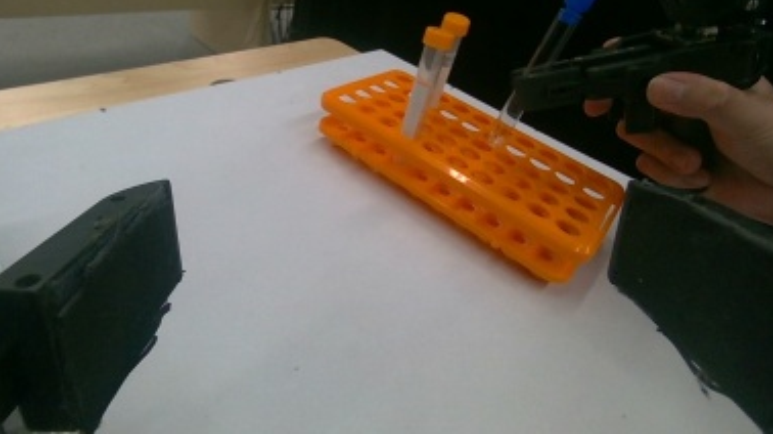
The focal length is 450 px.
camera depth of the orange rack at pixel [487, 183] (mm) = 335
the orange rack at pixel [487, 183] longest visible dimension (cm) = 24.0
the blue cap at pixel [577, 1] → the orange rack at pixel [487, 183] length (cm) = 13.5
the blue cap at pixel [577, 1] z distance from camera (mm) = 287
